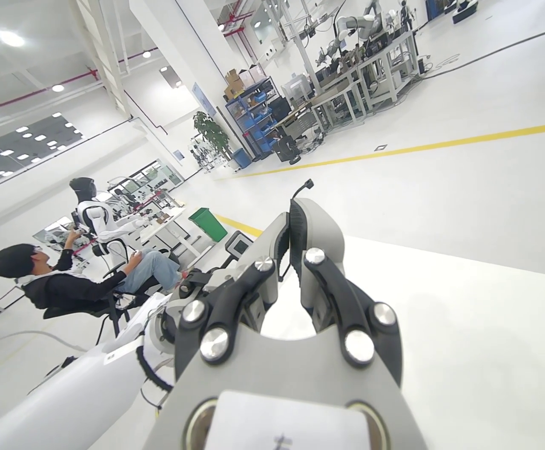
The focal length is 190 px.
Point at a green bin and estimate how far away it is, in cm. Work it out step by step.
Pixel: (203, 217)
Edges: (196, 211), (222, 238)
Size in the image = sqrt((222 - 196)^2 + (238 - 211)^2) = 37 px
Physical size: about 49.1 cm
Distance from the camera = focal length * physical size / size in the image = 190 * 49.1 / 37 = 252.1 cm
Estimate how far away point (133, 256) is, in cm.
177.0
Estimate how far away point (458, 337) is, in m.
0.270
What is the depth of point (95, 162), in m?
5.415
